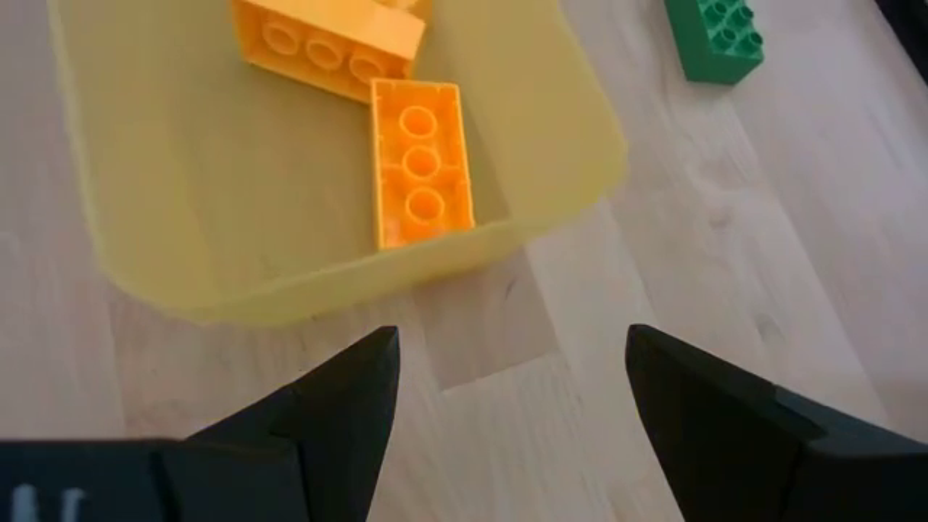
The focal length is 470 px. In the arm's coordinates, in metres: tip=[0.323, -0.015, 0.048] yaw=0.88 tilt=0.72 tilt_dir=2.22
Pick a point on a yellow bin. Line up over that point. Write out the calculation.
Yellow bin: pixel (224, 151)
Going straight down, the gripper lands at: (463, 371)
Offset right in the picture ≈ -0.089 m
Offset up in the picture ≈ 0.073 m
Picture right, in the arm's axes = (cos(yaw), sin(yaw)) = (cos(0.88), sin(0.88)) = (0.637, 0.771)
Picture up, in the arm's axes = (-sin(yaw), cos(yaw)) = (-0.771, 0.637)
Move = offset right × picture right + offset up × picture up = -0.089 × (0.637, 0.771) + 0.073 × (-0.771, 0.637) = (-0.113, -0.022) m
Target = tip + move = (0.323, -0.015) + (-0.113, -0.022) = (0.210, -0.037) m
Length of the move = √((-0.113)² + (-0.022)²) = 0.115 m
Already lined up (within 0.02 m)? 0.115 ≥ 0.02, so no
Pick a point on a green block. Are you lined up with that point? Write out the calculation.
Green block: pixel (719, 42)
Going straight down, the gripper lands at: (463, 371)
Offset right in the picture ≈ 0.120 m
Offset up in the picture ≈ 0.155 m
Picture right, in the arm's axes = (cos(yaw), sin(yaw)) = (cos(0.88), sin(0.88)) = (0.637, 0.771)
Picture up, in the arm's axes = (-sin(yaw), cos(yaw)) = (-0.771, 0.637)
Move = offset right × picture right + offset up × picture up = 0.120 × (0.637, 0.771) + 0.155 × (-0.771, 0.637) = (-0.043, 0.191) m
Target = tip + move = (0.323, -0.015) + (-0.043, 0.191) = (0.280, 0.176) m
Length of the move = √((-0.043)² + 0.191²) = 0.196 m
Lined up (within 0.02 m)? 0.196 ≥ 0.02, so no
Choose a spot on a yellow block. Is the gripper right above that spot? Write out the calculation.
Yellow block: pixel (334, 44)
Going straight down, the gripper lands at: (463, 371)
Offset right in the picture ≈ -0.052 m
Offset up in the picture ≈ 0.104 m
Picture right, in the arm's axes = (cos(yaw), sin(yaw)) = (cos(0.88), sin(0.88)) = (0.637, 0.771)
Picture up, in the arm's axes = (-sin(yaw), cos(yaw)) = (-0.771, 0.637)
Move = offset right × picture right + offset up × picture up = -0.052 × (0.637, 0.771) + 0.104 × (-0.771, 0.637) = (-0.113, 0.026) m
Target = tip + move = (0.323, -0.015) + (-0.113, 0.026) = (0.210, 0.011) m
Length of the move = √((-0.113)² + 0.026²) = 0.116 m
Lined up (within 0.02 m)? 0.116 ≥ 0.02, so no
